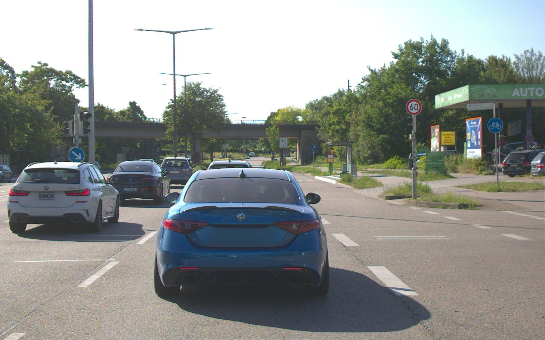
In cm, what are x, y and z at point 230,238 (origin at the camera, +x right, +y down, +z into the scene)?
(-39, 69, 948)

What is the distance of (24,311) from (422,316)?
156 inches

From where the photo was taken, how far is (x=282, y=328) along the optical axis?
28.8ft

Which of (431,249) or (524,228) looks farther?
(524,228)

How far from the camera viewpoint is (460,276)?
12.6m

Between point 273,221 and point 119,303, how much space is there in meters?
2.06

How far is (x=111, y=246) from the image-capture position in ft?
54.6

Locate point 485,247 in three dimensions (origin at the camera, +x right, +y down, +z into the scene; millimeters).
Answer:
(3712, 1393, 16800)

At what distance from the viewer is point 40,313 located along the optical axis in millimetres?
9581

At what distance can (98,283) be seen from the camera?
11830 mm

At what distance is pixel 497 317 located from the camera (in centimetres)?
951

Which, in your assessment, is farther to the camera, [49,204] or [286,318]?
[49,204]

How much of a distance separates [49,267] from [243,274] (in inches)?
197

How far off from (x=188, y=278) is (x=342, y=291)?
8.57ft

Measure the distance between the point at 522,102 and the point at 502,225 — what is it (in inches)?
2306

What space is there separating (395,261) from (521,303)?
407 cm

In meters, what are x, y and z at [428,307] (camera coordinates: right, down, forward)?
(1.64, 1.46, 10.14)

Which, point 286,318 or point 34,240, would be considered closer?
point 286,318

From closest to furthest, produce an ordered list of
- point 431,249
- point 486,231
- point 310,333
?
1. point 310,333
2. point 431,249
3. point 486,231

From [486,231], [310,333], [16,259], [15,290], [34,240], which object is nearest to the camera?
[310,333]

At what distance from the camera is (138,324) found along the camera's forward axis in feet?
30.1

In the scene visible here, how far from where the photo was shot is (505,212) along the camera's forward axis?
27016 mm

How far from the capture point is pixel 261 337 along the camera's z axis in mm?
8373
